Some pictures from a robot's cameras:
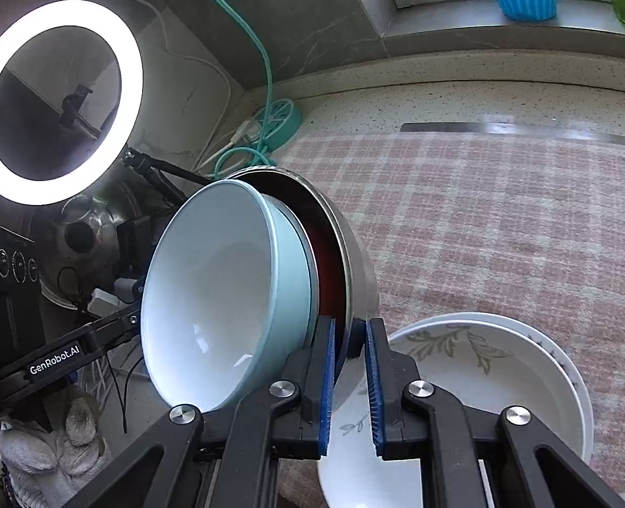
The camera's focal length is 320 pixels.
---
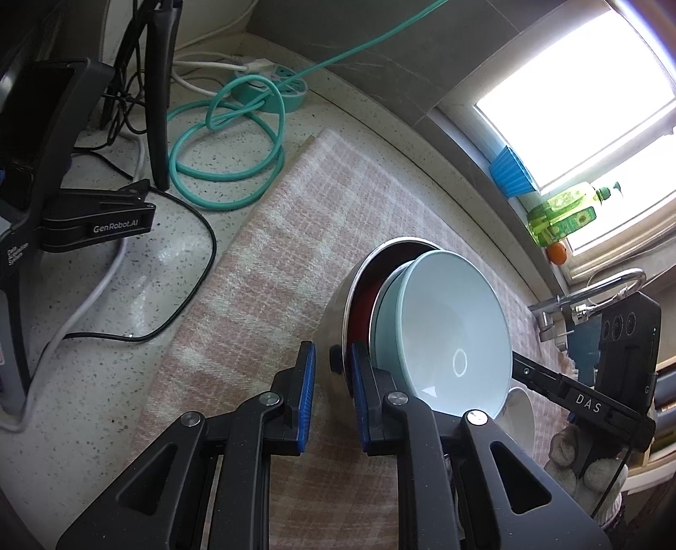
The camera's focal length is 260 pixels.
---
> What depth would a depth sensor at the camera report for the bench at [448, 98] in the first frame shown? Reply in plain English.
Approximately 38.8 cm.
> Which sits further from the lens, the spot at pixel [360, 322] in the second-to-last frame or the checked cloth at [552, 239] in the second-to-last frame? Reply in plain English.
It's the checked cloth at [552, 239] in the second-to-last frame.
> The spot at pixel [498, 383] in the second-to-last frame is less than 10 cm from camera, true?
No.
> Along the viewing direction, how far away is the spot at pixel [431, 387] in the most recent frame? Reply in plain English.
Around 12.8 cm.
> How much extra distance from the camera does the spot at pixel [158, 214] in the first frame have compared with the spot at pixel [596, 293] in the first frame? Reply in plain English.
46.4 cm.
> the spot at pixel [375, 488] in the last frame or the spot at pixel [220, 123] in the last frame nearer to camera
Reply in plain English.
The spot at pixel [375, 488] in the last frame is closer to the camera.
